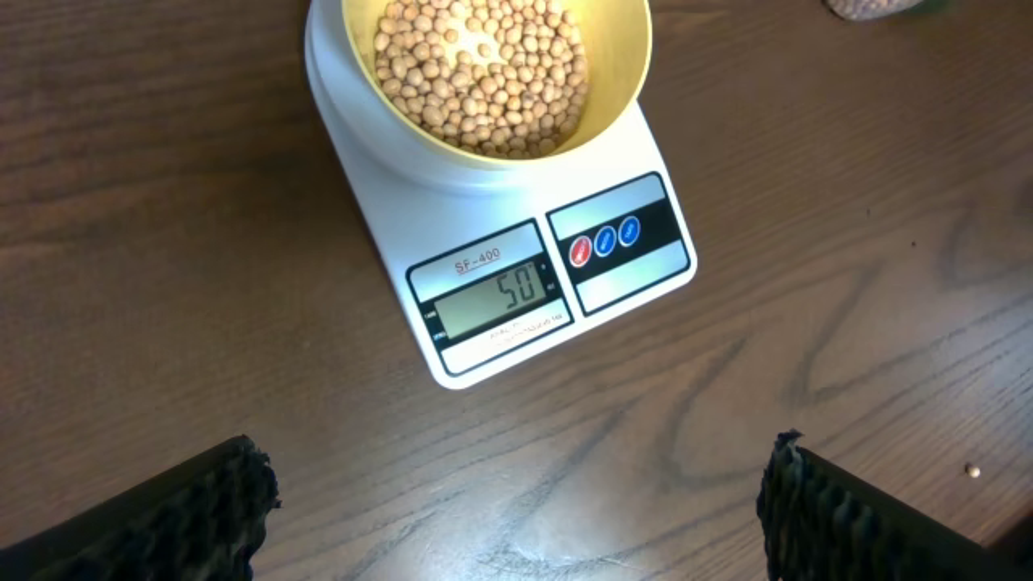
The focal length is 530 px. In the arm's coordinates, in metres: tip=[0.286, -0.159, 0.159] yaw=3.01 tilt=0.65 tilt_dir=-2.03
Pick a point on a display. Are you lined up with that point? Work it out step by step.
Display: pixel (504, 292)
Going straight down, the gripper lands at: (437, 410)
Gap right in the image ≈ 0.028 m
Gap up in the image ≈ 0.056 m
Image right, in the arm's axes = (cos(yaw), sin(yaw)) = (cos(3.01), sin(3.01)) = (-0.991, 0.131)
Image up, in the arm's axes = (-sin(yaw), cos(yaw)) = (-0.131, -0.991)
Move = gap right * image right + gap up * image up = 0.028 * (-0.991, 0.131) + 0.056 * (-0.131, -0.991) = (-0.035, -0.052) m
Target = tip + move = (0.286, -0.159) + (-0.035, -0.052) = (0.251, -0.211) m
Distance to move = sqrt((-0.035)^2 + (-0.052)^2) = 0.063 m
Lined up (within 0.02 m)? 0.063 >= 0.02, so no
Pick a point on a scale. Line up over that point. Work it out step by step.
Scale: pixel (528, 250)
Going straight down, the gripper lands at: (437, 410)
Gap right in the image ≈ 0.039 m
Gap up in the image ≈ 0.077 m
Image right, in the arm's axes = (cos(yaw), sin(yaw)) = (cos(3.01), sin(3.01)) = (-0.991, 0.131)
Image up, in the arm's axes = (-sin(yaw), cos(yaw)) = (-0.131, -0.991)
Move = gap right * image right + gap up * image up = 0.039 * (-0.991, 0.131) + 0.077 * (-0.131, -0.991) = (-0.049, -0.071) m
Target = tip + move = (0.286, -0.159) + (-0.049, -0.071) = (0.237, -0.230) m
Distance to move = sqrt((-0.049)^2 + (-0.071)^2) = 0.086 m
Already lined up (within 0.02 m)? 0.086 >= 0.02, so no
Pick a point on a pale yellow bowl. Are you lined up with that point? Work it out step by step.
Pale yellow bowl: pixel (622, 73)
Going straight down, the gripper lands at: (437, 410)
Gap right in the image ≈ 0.066 m
Gap up in the image ≈ 0.145 m
Image right, in the arm's axes = (cos(yaw), sin(yaw)) = (cos(3.01), sin(3.01)) = (-0.991, 0.131)
Image up, in the arm's axes = (-sin(yaw), cos(yaw)) = (-0.131, -0.991)
Move = gap right * image right + gap up * image up = 0.066 * (-0.991, 0.131) + 0.145 * (-0.131, -0.991) = (-0.084, -0.135) m
Target = tip + move = (0.286, -0.159) + (-0.084, -0.135) = (0.202, -0.294) m
Distance to move = sqrt((-0.084)^2 + (-0.135)^2) = 0.159 m
Lined up (within 0.02 m)? 0.159 >= 0.02, so no
